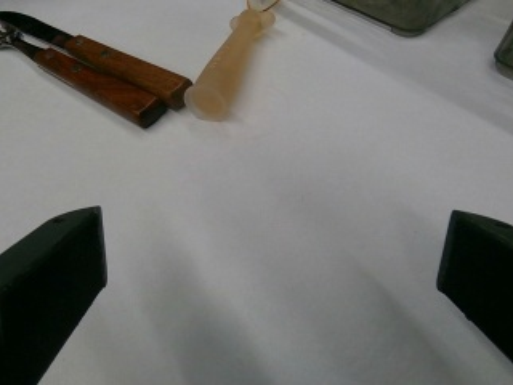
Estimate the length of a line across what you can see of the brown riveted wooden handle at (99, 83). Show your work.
True span ≈ 1.5 cm
Edge pixels: (91, 99), (105, 74)
Span in the image = √((105 - 91)² + (99 - 74)²) = 29 px
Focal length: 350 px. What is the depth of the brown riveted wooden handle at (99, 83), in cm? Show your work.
Distance = focal length × true span / span in the image = 350 × 1.5 / 29 = 18.1 cm
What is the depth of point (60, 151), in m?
0.168
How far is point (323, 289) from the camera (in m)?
0.114
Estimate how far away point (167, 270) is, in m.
0.125
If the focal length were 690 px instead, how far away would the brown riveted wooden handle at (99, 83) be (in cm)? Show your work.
Distance = focal length × true span / span in the image = 690 × 1.5 / 29 = 35.7 cm
